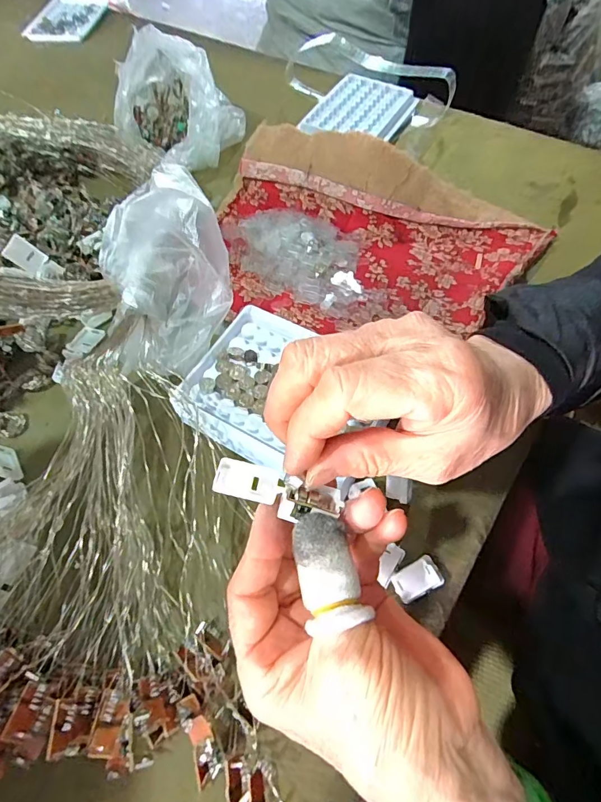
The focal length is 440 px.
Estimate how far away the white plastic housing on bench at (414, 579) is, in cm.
25.1
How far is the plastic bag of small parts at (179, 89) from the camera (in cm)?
45.5
